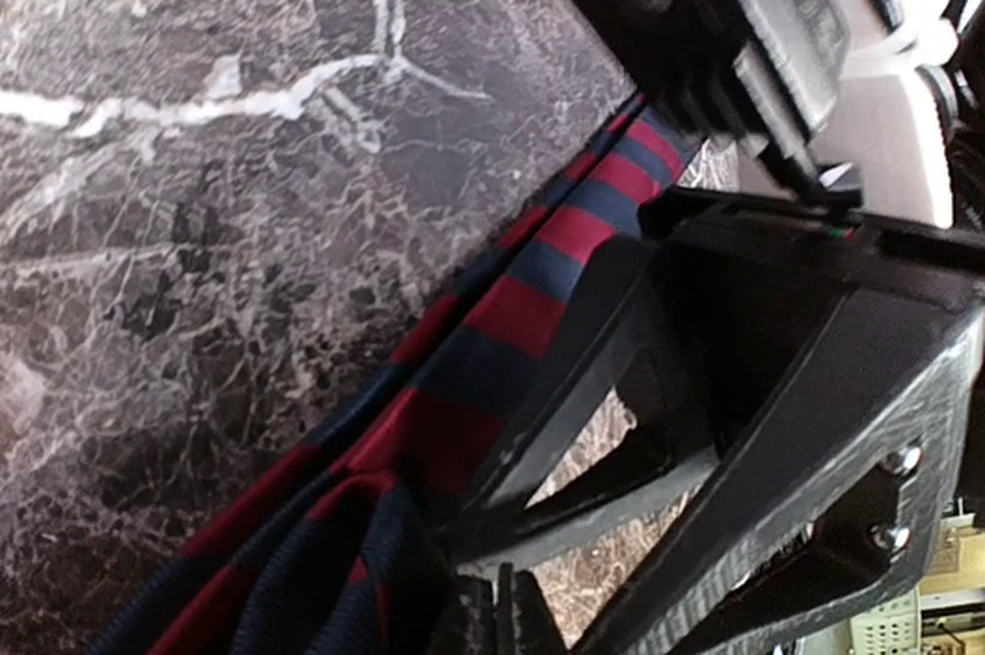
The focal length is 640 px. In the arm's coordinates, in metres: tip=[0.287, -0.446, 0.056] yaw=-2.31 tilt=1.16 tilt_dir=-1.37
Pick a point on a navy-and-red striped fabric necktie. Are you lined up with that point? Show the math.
Navy-and-red striped fabric necktie: at (308, 592)
Going straight down, the gripper lands at: (496, 597)
Offset right in the image ≈ -0.019 m
Offset up in the image ≈ 0.000 m
Image right, in the arm's axes = (cos(yaw), sin(yaw)) = (cos(-2.31), sin(-2.31)) = (-0.674, -0.739)
Image up, in the arm's axes = (-sin(yaw), cos(yaw)) = (0.739, -0.674)
Move = offset right * image right + offset up * image up = -0.019 * (-0.674, -0.739) + 0.000 * (0.739, -0.674) = (0.013, 0.014) m
New position = tip + move = (0.287, -0.446) + (0.013, 0.014) = (0.300, -0.432) m
Length of the move = sqrt(0.013^2 + 0.014^2) = 0.019 m
Lined up (within 0.02 m)? 0.019 < 0.02, so yes
